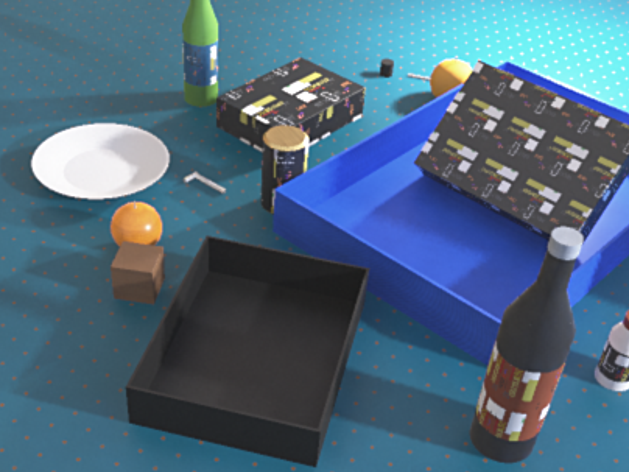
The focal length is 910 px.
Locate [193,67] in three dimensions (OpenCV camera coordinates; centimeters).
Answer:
(-20.6, -28.5, 158.3)

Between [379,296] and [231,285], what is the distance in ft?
0.668

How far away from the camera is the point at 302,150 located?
4.358 ft

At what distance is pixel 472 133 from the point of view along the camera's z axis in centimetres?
142.7

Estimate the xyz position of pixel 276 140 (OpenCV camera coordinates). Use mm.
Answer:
(-55, -135, 1326)

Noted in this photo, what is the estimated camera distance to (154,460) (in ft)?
3.309

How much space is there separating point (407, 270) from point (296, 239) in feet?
0.660

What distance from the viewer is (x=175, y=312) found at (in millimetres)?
1142

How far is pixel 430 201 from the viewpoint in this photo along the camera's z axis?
1.442m

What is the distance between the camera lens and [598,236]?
1402 mm

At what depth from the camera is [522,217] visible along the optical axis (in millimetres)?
1355

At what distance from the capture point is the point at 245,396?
1.091m

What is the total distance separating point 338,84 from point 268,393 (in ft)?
2.246

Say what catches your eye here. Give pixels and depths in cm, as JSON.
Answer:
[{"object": "box", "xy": [290, 103], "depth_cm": 154.3}, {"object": "bin", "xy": [251, 351], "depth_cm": 115.3}, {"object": "can", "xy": [281, 161], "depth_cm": 132.6}, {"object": "bottle", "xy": [528, 357], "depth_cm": 94.1}]
